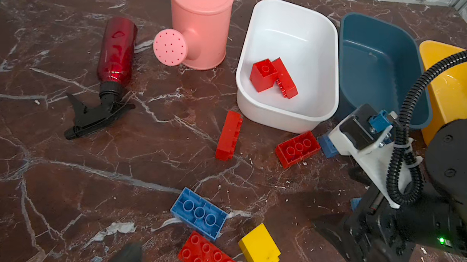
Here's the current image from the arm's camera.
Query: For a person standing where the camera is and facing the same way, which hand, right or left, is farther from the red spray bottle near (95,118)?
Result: right
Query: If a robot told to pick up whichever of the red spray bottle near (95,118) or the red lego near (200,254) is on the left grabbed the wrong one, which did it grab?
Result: the red lego
